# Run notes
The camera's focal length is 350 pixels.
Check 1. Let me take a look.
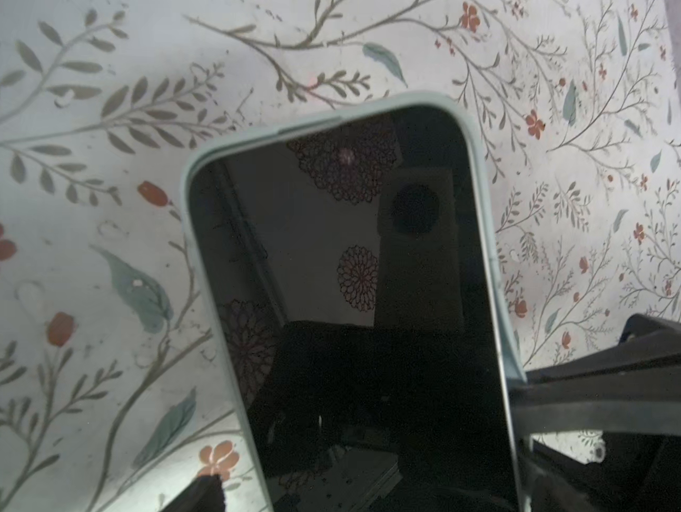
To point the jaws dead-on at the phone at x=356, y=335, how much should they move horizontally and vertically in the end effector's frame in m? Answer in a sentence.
Centering the claw on the phone at x=356, y=335 means moving it 0.005m left and 0.034m up.
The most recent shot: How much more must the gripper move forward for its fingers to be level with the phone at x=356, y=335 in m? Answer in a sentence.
Ignoring sideways offset, the phone at x=356, y=335 is ahead of the fingertips along the tool axis by 0.021m.
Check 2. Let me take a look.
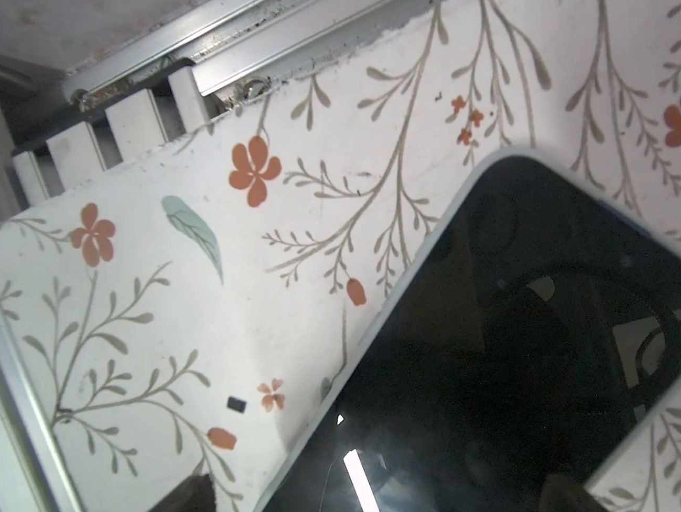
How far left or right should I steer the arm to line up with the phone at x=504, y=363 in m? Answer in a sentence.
Measured sideways from the fingers, the position of the phone at x=504, y=363 is 0.038m right.
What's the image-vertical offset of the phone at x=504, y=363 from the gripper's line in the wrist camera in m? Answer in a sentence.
In the tool frame, the up-or-down offset from the tool line to the phone at x=504, y=363 is 0.025m up.
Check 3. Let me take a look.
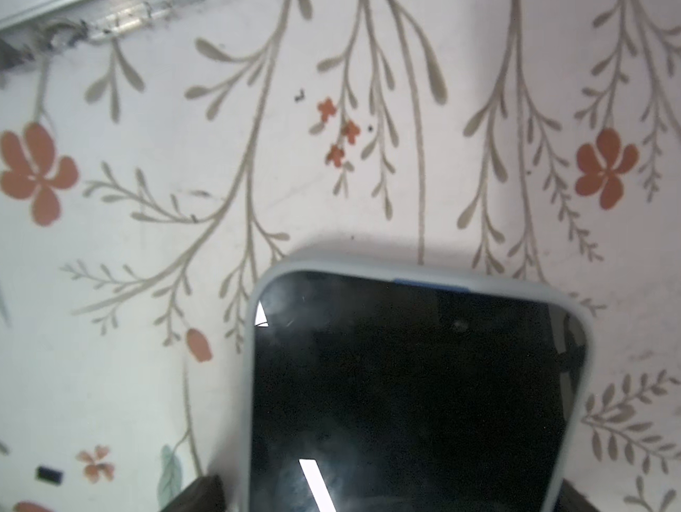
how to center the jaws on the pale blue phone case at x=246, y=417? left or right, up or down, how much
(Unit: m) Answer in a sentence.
For the TCP to aim directly at the pale blue phone case at x=246, y=417, the required in-plane correction is 0.029m left and 0.028m up.
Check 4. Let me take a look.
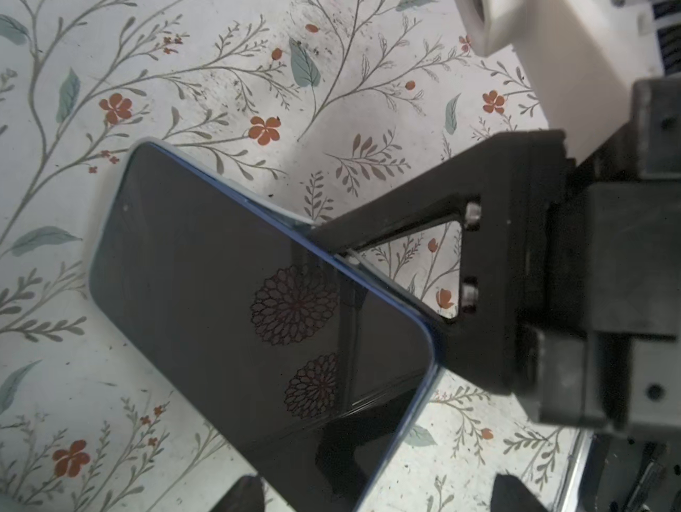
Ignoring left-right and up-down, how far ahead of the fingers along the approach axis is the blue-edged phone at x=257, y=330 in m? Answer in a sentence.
The along-axis distance from the fingertips to the blue-edged phone at x=257, y=330 works out to 0.045m.
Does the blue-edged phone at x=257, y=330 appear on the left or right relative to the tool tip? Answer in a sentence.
To center on the blue-edged phone at x=257, y=330, the arm must translate left.
